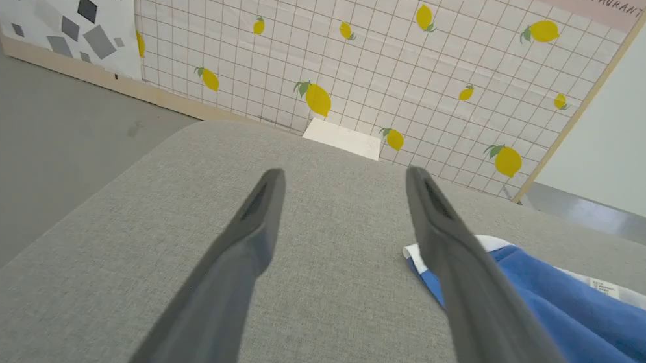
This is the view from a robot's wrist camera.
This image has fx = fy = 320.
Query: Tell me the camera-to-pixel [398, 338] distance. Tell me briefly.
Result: That's 250 mm.
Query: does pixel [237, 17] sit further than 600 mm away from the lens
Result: yes
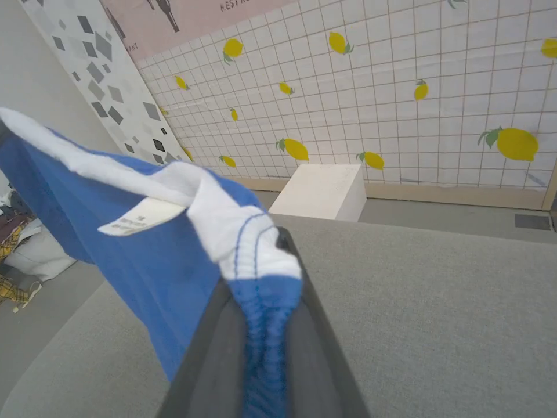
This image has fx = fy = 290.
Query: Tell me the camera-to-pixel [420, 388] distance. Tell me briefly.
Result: That's 259 mm.
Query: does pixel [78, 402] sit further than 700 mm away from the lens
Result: no
